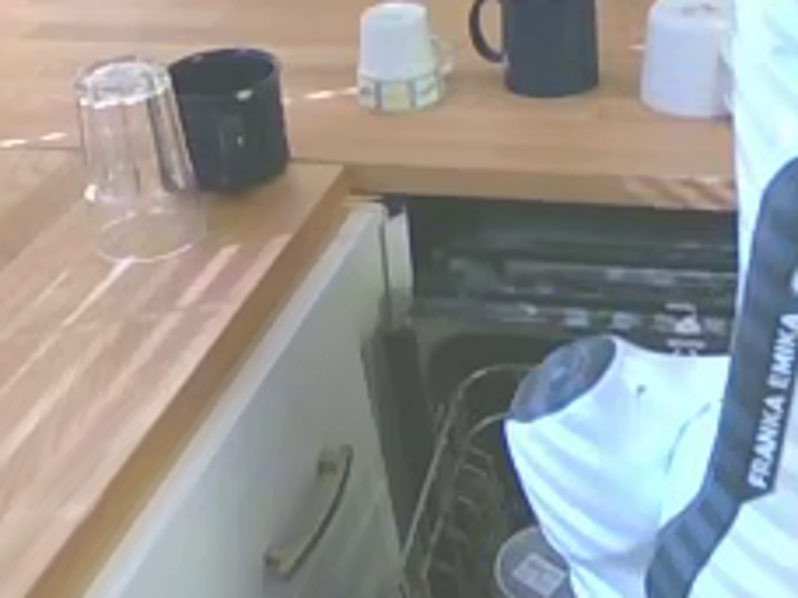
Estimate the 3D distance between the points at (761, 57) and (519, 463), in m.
0.259
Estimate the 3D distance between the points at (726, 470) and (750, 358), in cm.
5.4
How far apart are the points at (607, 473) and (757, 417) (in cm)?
13.3
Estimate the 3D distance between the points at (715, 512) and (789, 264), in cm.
12.1
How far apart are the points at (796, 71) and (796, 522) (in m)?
0.196
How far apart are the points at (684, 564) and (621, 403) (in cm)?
10.2
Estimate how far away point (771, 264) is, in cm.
58.6
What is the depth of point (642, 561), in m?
0.725
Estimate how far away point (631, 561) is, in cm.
72.3
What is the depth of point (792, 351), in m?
0.587
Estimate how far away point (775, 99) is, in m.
0.600
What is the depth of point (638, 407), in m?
0.713
